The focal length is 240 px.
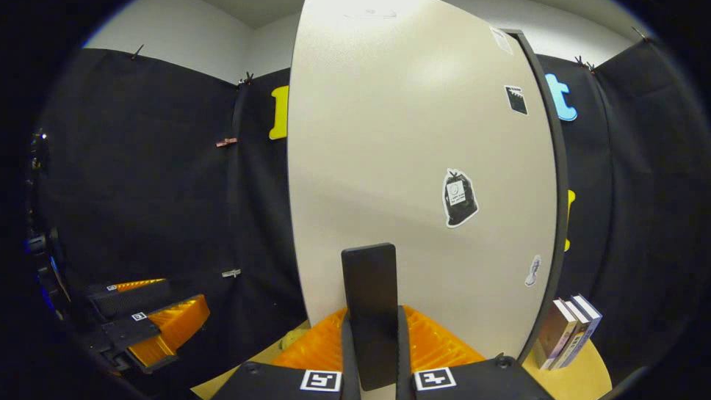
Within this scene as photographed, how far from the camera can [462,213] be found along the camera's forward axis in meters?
0.17

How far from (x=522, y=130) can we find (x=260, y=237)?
81.2 cm

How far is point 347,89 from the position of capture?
0.15m

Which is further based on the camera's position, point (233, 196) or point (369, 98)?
point (233, 196)

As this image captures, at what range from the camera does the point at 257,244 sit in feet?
2.54

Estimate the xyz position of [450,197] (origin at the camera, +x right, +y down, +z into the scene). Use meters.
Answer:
(0.072, -0.002, 0.167)

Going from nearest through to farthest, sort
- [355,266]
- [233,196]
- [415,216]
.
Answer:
[355,266] → [415,216] → [233,196]

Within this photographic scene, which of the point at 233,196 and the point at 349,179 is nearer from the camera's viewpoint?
the point at 349,179

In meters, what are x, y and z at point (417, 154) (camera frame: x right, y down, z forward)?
(0.044, -0.037, 0.161)

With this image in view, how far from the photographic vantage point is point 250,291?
0.77 metres

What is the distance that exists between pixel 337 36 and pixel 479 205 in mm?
196

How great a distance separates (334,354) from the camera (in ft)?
0.30

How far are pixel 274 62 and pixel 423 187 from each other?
1.20 meters

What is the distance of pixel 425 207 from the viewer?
0.16 meters

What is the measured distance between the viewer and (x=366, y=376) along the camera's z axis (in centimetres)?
12.9

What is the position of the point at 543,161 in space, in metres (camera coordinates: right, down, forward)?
(0.201, -0.048, 0.189)

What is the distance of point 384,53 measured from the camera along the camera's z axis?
0.507ft

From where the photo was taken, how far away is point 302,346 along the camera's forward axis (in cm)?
9.7

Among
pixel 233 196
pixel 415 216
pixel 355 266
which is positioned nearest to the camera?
pixel 355 266

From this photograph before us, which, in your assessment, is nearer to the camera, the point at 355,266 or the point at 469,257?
the point at 355,266

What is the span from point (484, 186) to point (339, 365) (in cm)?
17.7

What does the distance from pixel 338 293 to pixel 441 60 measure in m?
0.23

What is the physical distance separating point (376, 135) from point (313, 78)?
65mm
